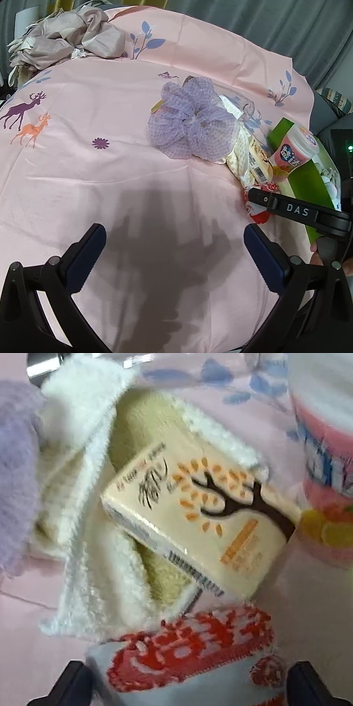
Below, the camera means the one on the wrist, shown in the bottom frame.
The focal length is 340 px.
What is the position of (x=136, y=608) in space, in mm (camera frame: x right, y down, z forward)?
(-17, 33, 138)

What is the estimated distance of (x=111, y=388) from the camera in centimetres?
16.7

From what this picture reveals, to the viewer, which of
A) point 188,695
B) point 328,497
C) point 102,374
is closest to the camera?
point 188,695

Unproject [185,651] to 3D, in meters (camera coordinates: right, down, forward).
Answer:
(0.003, 0.038, 0.102)

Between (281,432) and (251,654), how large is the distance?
145mm

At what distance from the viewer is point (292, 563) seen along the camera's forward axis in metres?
0.151

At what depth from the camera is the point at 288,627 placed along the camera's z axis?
135 millimetres

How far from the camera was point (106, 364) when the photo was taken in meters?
0.171

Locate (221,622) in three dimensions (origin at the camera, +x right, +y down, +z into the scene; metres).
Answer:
(0.015, 0.031, 0.110)

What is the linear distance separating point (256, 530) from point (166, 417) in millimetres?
83

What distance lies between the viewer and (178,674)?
0.320 feet

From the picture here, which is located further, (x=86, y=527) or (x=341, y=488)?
(x=86, y=527)

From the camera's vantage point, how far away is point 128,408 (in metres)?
0.179

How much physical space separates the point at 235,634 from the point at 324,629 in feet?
0.168

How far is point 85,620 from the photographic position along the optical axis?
0.123m

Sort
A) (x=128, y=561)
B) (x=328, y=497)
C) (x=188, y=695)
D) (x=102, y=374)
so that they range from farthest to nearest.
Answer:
(x=102, y=374) > (x=128, y=561) > (x=328, y=497) > (x=188, y=695)

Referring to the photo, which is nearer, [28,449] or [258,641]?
[258,641]

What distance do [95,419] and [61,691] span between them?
12.8 cm

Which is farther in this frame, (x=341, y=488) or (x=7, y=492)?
(x=7, y=492)

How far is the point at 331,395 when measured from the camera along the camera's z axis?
8.0 centimetres

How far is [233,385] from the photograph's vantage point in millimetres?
237

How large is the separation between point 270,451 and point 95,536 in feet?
0.377

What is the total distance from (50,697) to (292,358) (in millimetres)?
125
